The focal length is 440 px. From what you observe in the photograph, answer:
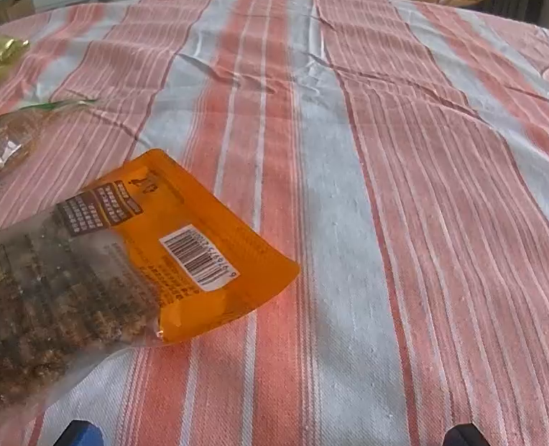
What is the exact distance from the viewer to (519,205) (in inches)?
7.27

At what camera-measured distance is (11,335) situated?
0.380 ft

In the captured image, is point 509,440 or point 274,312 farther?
point 274,312

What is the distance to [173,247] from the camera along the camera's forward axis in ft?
0.503

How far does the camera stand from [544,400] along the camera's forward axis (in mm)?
114

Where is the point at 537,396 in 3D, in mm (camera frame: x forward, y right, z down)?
(116, 85, 51)

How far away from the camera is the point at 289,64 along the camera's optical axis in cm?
28.8

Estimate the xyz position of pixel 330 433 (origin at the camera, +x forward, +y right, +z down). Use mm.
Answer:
(110, 16, 57)

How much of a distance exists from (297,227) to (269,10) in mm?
307

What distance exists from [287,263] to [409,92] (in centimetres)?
17.1

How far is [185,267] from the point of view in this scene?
146 millimetres

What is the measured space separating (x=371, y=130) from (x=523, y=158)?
8.5cm

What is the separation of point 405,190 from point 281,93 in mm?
105

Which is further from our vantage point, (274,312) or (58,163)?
(58,163)

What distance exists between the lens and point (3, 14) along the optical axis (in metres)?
2.090

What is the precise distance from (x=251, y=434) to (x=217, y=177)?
0.115m

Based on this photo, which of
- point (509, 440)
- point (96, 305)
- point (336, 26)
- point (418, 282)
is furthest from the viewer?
point (336, 26)

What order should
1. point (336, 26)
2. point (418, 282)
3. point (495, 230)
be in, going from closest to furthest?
point (418, 282), point (495, 230), point (336, 26)

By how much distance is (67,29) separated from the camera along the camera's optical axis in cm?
39.7

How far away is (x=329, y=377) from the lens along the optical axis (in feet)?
0.404

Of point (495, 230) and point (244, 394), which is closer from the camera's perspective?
point (244, 394)

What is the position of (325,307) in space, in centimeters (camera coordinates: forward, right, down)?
(14.2, 1.7, 2.7)

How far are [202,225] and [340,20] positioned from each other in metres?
0.296
